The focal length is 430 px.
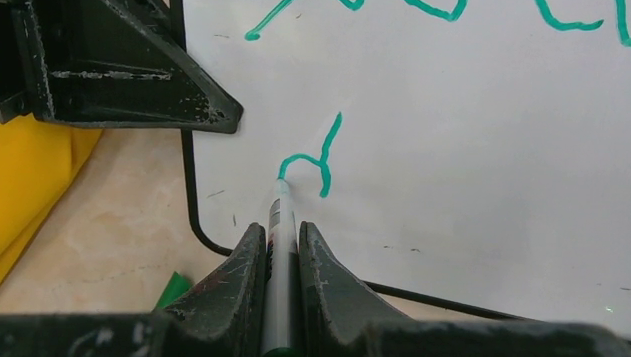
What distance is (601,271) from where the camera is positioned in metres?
0.198

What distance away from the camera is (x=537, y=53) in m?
0.160

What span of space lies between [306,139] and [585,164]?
11.5cm

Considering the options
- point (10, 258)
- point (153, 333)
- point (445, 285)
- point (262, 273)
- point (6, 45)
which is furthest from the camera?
point (10, 258)

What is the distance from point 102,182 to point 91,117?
11.3 cm

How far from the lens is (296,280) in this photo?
4.61 inches

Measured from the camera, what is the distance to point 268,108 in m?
0.195

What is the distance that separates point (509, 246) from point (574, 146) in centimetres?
5.4

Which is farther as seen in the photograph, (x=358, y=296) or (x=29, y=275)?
(x=29, y=275)

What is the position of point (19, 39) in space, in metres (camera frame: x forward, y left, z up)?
(0.161, 0.115, 0.054)

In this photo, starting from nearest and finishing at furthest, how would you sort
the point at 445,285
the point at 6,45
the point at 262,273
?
the point at 262,273
the point at 6,45
the point at 445,285

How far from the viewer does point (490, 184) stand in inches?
7.45

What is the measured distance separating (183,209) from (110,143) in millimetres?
77

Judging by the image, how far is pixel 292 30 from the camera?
0.175 meters

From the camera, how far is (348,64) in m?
0.177

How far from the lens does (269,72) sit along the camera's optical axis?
18.6 centimetres

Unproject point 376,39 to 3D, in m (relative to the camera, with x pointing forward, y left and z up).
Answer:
(0.169, -0.024, 0.054)

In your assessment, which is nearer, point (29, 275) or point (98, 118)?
point (98, 118)

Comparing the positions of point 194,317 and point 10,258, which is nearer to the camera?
point 194,317

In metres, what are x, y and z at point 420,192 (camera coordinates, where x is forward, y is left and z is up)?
(0.199, -0.047, -0.006)

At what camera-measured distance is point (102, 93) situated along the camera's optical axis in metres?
0.185

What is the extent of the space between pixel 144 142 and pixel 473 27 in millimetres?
227

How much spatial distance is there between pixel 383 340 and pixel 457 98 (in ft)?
0.504
